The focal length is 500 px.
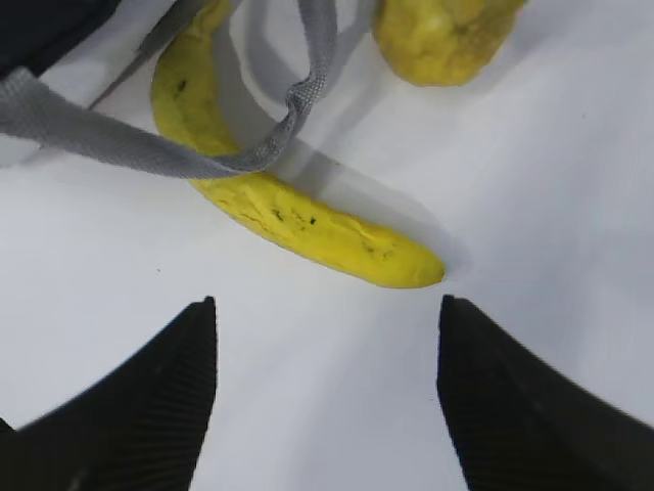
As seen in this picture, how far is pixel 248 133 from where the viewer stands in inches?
11.69

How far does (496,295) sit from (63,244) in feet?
0.872

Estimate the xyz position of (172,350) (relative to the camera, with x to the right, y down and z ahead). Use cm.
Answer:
(-2.9, 2.3, 9.2)

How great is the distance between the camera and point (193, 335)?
0.100 metres

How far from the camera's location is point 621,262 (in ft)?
0.979

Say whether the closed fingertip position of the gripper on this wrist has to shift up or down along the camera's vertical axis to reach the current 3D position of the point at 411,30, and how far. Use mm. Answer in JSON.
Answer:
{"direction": "up", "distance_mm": 118}

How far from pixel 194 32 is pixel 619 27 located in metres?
0.236

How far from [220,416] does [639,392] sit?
25.6 centimetres

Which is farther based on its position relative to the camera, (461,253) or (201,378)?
(461,253)

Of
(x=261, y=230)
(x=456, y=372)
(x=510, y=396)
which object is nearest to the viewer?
(x=510, y=396)

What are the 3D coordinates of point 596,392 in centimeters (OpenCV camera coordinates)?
(16.1, 10.0, 30.5)

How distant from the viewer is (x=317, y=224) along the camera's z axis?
261 mm

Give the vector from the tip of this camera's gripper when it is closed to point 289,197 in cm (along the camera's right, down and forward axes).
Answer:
(-2.0, -4.1, 14.2)

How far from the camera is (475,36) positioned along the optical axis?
0.240 meters

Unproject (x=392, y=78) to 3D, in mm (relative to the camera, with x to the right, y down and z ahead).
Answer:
(37, -87, 294)

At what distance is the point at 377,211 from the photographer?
0.303 meters

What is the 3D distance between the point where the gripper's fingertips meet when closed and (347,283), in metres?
0.186

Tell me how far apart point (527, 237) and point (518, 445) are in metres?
0.243

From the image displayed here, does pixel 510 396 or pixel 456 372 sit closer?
pixel 510 396

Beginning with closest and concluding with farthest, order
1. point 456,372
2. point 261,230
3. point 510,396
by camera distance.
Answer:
point 510,396
point 456,372
point 261,230

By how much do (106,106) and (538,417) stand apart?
11.55 inches

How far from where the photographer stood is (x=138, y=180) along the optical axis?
0.306 m

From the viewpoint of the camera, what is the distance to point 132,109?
29.7 centimetres

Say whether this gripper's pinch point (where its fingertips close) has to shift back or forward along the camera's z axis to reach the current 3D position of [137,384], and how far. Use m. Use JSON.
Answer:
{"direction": "back", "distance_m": 0.039}

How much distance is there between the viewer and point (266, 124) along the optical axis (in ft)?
0.984

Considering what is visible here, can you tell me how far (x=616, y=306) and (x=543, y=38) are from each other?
162 millimetres

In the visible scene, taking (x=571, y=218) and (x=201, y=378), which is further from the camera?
(x=571, y=218)
